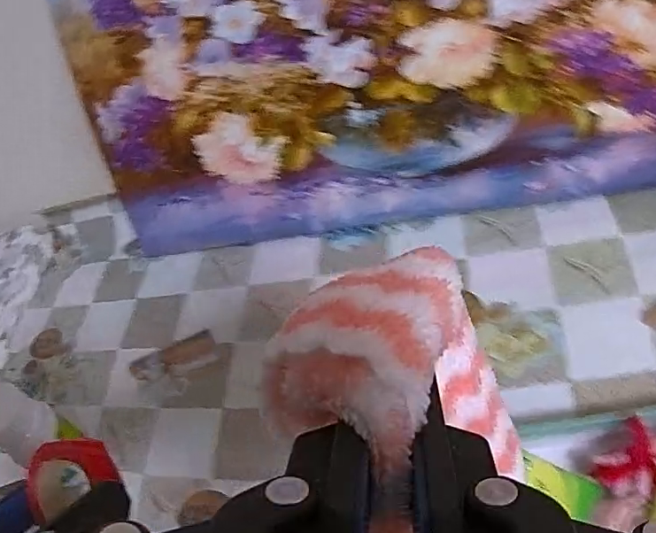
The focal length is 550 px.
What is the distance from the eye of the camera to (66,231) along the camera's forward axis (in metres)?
0.654

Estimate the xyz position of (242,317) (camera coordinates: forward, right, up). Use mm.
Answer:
(487, -78, -46)

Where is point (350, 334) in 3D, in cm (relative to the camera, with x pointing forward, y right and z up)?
(10.7, 0.4, -1.3)

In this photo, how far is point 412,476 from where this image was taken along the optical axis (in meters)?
0.090

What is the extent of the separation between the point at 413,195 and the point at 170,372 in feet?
0.891

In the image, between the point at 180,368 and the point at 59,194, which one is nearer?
the point at 180,368

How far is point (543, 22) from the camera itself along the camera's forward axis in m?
0.371

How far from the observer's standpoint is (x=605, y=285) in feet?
1.260

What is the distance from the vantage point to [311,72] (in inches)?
17.09

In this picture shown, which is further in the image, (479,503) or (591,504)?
(591,504)

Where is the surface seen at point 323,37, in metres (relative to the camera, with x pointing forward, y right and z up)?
(0.415, -0.006, 0.185)

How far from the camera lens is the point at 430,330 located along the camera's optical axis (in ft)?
0.368

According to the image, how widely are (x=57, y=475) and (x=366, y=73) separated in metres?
0.364

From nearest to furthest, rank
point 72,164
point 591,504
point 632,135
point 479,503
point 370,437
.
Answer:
point 479,503 → point 370,437 → point 591,504 → point 632,135 → point 72,164

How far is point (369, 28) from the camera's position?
1.325ft

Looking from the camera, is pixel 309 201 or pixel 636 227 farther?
pixel 309 201

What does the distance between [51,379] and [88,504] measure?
39.5 centimetres

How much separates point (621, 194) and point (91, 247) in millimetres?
597

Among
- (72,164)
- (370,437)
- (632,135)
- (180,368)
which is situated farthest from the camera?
(72,164)

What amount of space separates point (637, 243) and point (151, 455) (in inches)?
17.38

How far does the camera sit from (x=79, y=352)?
528 mm

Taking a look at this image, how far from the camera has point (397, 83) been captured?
1.394ft

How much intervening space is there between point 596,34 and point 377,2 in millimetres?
178
